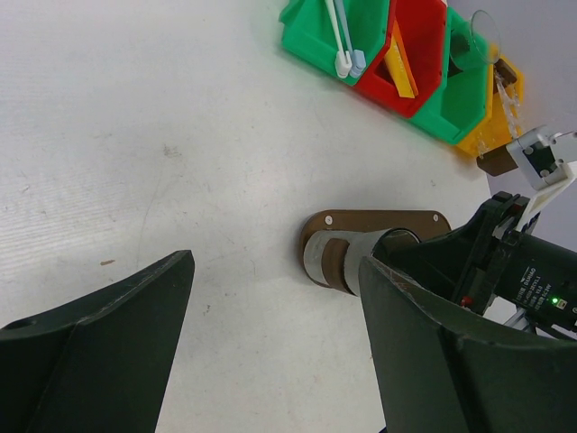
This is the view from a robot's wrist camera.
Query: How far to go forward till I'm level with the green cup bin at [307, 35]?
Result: 37.1 centimetres
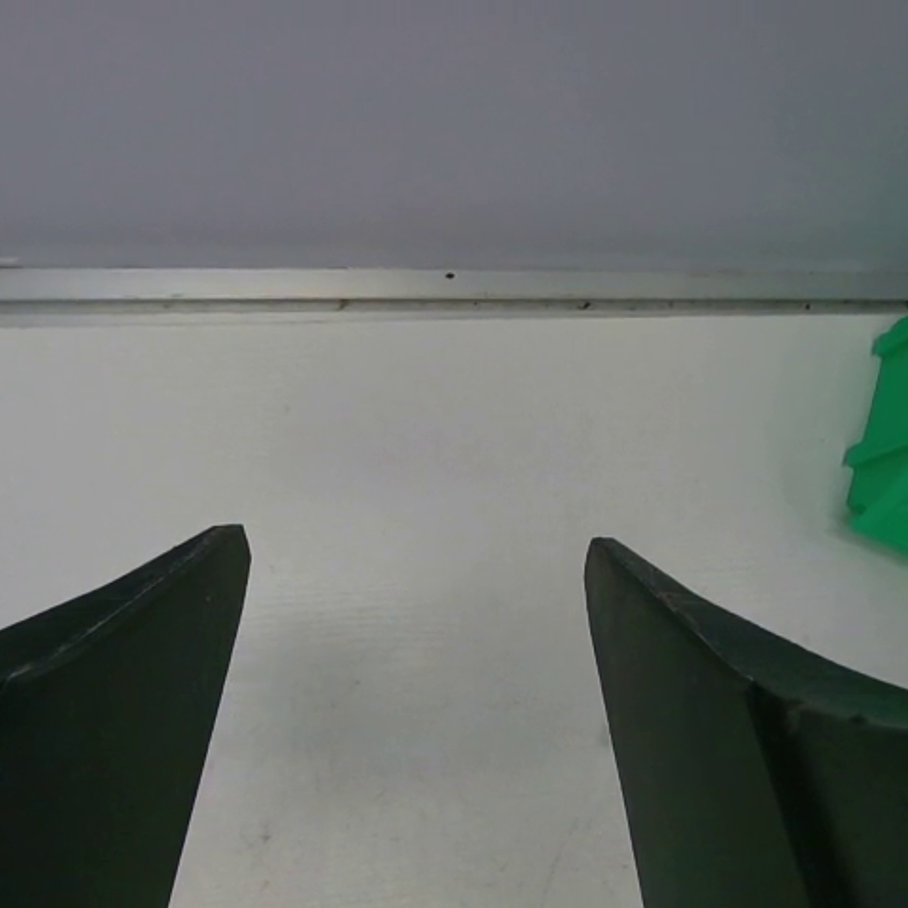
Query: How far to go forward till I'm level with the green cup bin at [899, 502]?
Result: 18.1 centimetres
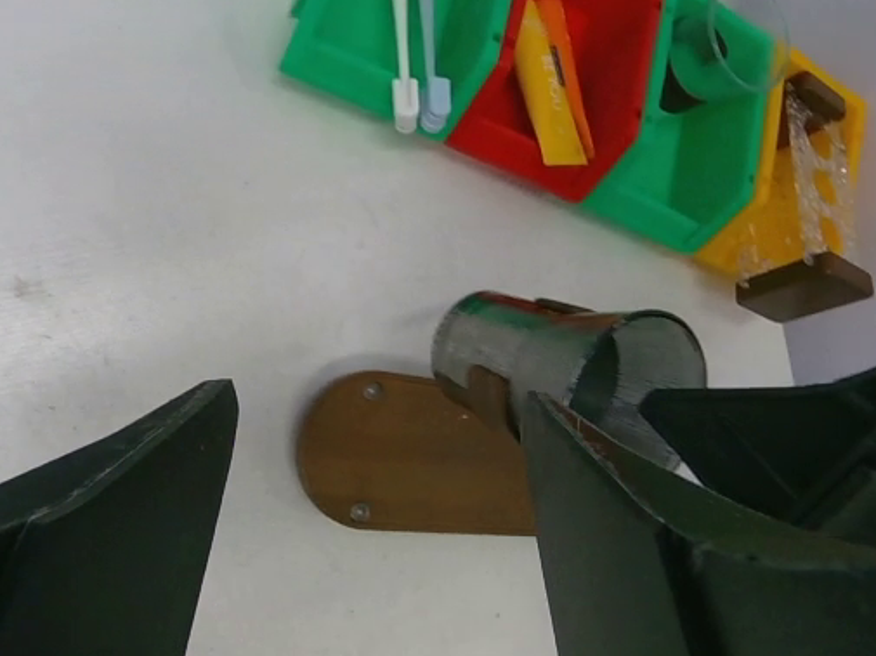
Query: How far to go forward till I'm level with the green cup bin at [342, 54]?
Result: 31.1 centimetres
